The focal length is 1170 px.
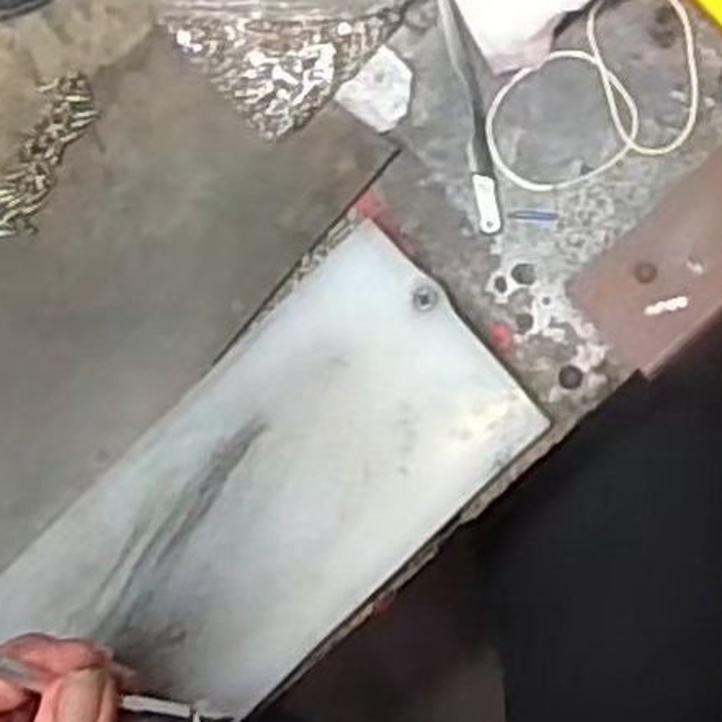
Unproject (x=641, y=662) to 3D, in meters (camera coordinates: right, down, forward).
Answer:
(0.113, 0.121, 0.478)

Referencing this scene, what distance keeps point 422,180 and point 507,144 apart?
3.2cm

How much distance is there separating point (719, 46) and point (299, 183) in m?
0.149

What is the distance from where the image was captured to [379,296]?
39.3 centimetres

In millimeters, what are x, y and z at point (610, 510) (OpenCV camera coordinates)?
(107, 64, 506)

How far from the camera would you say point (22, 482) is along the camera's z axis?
419mm

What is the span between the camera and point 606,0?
391 millimetres

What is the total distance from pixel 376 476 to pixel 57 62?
19.4 centimetres

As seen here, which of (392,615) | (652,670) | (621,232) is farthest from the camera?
(392,615)

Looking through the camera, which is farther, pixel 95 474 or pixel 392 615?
pixel 392 615

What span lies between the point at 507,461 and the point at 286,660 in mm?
98

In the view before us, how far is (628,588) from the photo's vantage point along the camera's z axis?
0.491 meters

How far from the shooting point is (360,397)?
15.43 inches

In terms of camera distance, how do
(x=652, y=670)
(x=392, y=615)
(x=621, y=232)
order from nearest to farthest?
(x=621, y=232)
(x=652, y=670)
(x=392, y=615)

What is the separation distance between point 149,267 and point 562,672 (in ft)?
0.788

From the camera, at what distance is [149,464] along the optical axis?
0.406m

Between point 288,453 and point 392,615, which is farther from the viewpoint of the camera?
point 392,615

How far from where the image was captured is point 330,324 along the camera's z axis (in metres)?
0.397

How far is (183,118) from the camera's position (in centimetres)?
42.2

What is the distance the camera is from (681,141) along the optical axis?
38.2 cm

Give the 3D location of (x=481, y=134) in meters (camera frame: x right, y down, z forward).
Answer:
(0.041, -0.077, 0.397)

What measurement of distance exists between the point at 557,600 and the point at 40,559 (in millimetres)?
219
